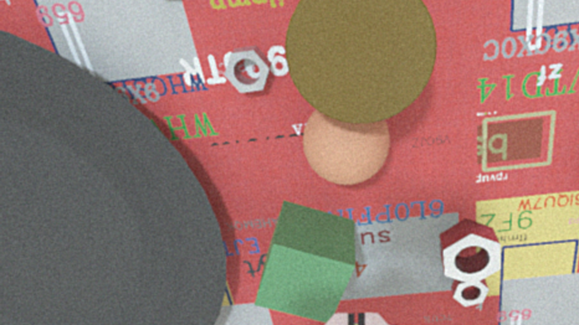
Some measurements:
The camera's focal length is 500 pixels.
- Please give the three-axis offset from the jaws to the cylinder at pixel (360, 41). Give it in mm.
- 2mm right, 58mm up, 83mm forward.
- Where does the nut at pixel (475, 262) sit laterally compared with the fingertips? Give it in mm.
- 74mm right.
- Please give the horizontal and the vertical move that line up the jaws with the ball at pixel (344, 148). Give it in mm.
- 5mm left, 6mm up.
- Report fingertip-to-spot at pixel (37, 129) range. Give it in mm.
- 217mm.
